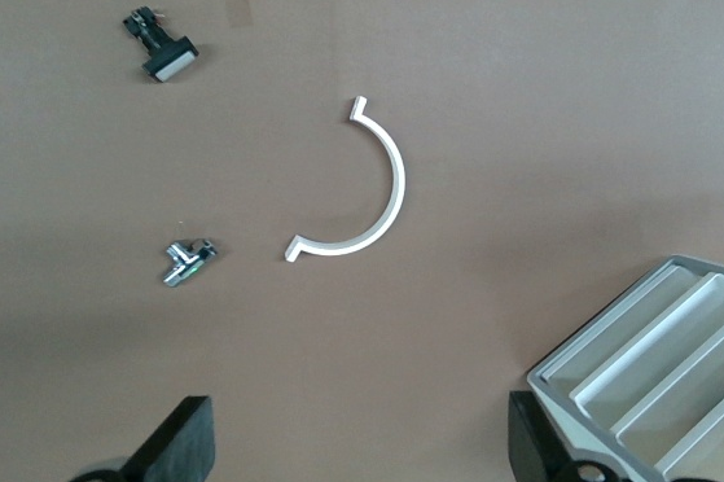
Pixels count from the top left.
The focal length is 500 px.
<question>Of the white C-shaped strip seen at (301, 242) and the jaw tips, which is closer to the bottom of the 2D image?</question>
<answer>The jaw tips</answer>
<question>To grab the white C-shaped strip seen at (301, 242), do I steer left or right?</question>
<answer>Left</answer>
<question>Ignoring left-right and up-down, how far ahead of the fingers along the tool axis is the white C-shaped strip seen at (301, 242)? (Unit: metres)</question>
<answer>0.384 m</answer>
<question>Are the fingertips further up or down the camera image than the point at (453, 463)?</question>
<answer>Up</answer>
